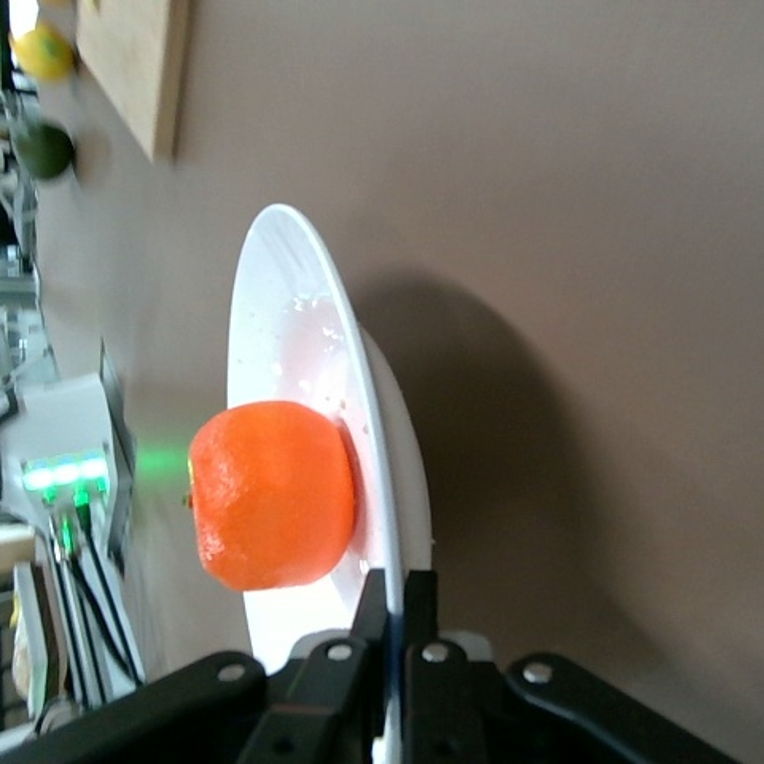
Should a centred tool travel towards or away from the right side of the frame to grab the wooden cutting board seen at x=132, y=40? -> away from
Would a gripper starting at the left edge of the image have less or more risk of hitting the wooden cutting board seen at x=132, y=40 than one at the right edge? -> more
